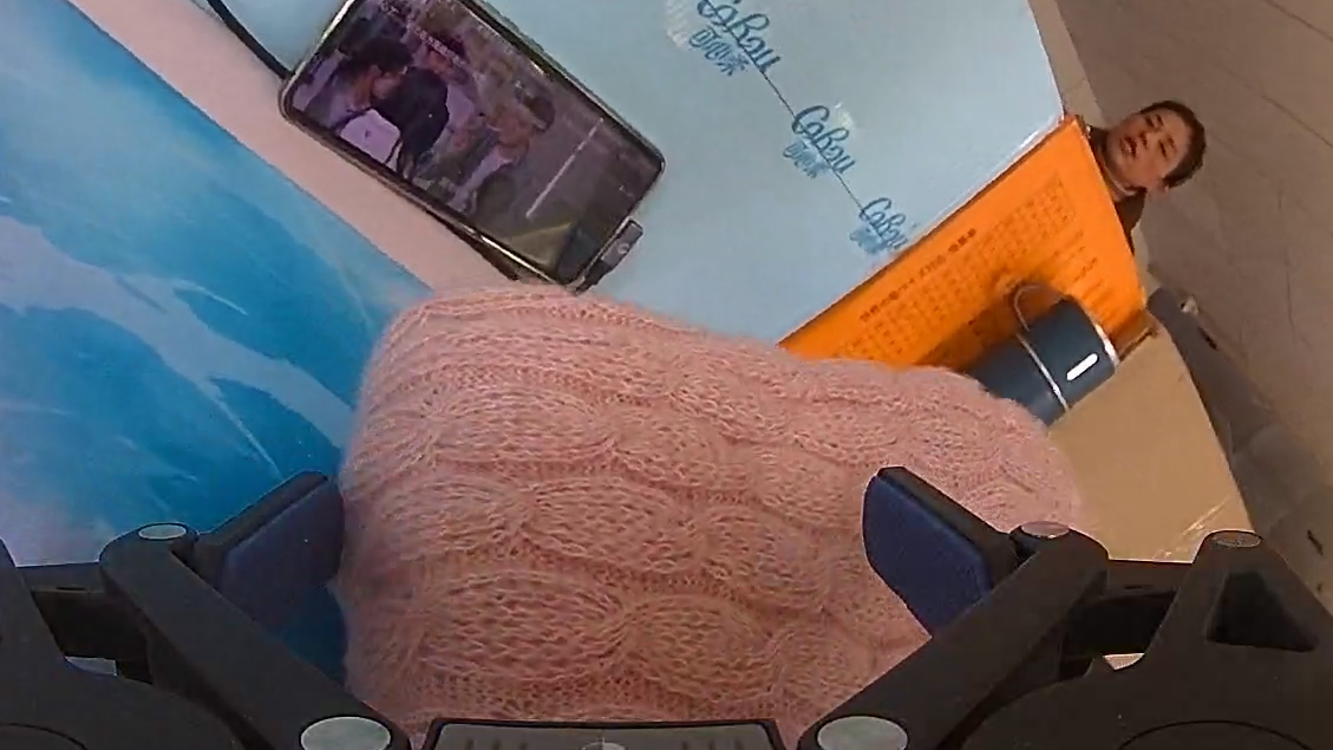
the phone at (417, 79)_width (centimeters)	7.4
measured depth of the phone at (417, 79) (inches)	12.3
